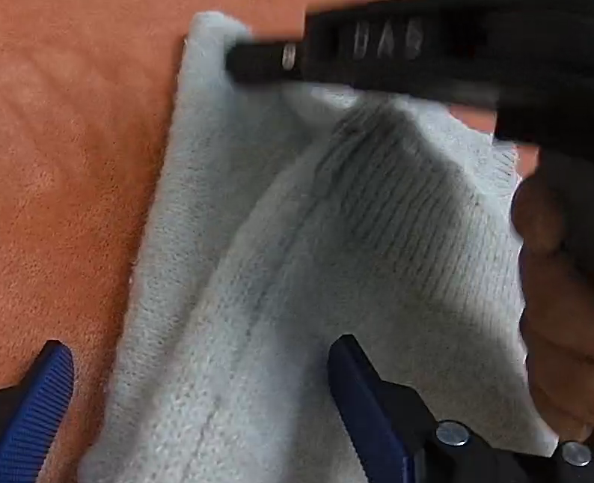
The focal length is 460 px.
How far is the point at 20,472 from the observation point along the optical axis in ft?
0.236

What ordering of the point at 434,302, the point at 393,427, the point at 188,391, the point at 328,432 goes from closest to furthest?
the point at 393,427 → the point at 188,391 → the point at 328,432 → the point at 434,302

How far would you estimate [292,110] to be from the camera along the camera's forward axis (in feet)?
0.595

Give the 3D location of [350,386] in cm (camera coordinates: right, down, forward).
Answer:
(1.5, 3.7, 11.4)

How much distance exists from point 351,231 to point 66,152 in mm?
102

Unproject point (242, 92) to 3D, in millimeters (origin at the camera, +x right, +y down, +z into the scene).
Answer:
(-20, -58, 173)

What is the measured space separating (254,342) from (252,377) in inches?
0.40

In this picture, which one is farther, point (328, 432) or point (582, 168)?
point (328, 432)

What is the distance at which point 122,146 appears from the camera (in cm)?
14.7

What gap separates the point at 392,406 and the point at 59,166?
4.68 inches

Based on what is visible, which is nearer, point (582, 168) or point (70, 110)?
point (582, 168)

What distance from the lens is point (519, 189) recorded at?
122mm

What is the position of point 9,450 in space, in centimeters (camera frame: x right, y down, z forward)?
(-5.3, 4.2, 6.9)

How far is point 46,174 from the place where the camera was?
0.127 metres

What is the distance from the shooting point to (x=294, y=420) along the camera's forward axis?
12.6cm

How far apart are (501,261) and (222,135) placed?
0.137m

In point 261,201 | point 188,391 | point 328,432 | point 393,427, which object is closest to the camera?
point 393,427

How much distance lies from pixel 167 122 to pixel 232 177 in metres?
0.034

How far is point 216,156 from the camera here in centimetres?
15.6

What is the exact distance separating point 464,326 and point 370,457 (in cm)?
9.7

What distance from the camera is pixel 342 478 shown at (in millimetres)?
128

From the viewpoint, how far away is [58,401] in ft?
0.322
